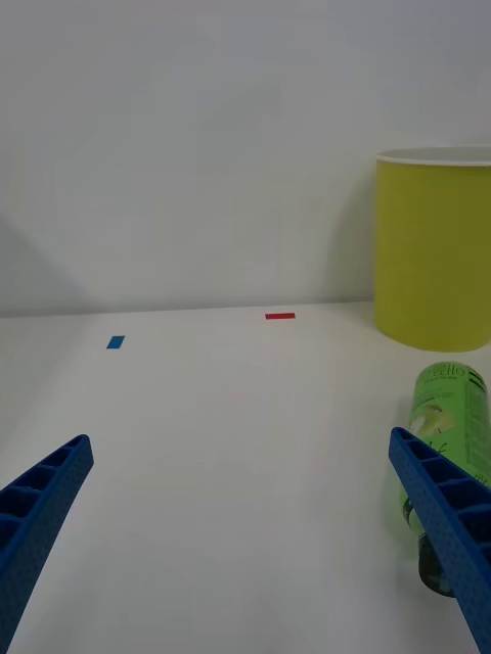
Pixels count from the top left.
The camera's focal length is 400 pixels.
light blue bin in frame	No.
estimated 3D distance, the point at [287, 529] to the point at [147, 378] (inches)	10.3
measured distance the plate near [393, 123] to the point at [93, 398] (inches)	Not visible.
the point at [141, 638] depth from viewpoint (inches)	9.7
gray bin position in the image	Can't see any gray bin.
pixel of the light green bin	[434, 245]
